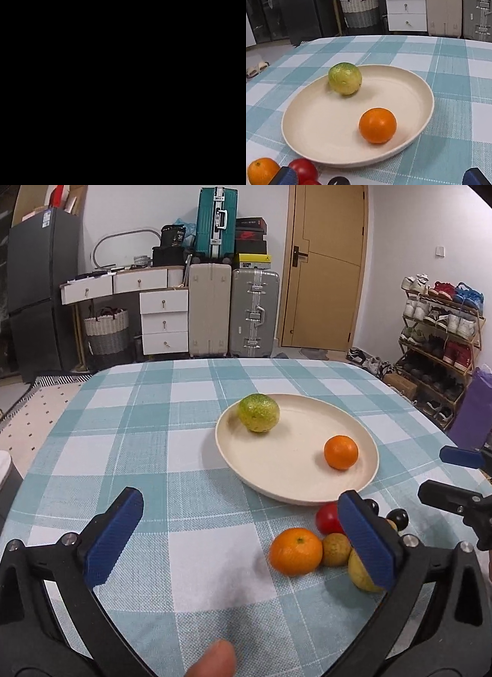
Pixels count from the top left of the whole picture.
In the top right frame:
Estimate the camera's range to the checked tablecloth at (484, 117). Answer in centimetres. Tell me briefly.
Estimated at 23.8 centimetres.
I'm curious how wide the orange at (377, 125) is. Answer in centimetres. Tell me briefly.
It measures about 4.2 centimetres.
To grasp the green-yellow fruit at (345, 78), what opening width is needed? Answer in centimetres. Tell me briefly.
roughly 5.1 centimetres
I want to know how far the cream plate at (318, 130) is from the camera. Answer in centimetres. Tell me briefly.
I'd estimate 25.5 centimetres.
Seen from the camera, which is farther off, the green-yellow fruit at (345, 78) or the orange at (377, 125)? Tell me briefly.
Looks like the green-yellow fruit.
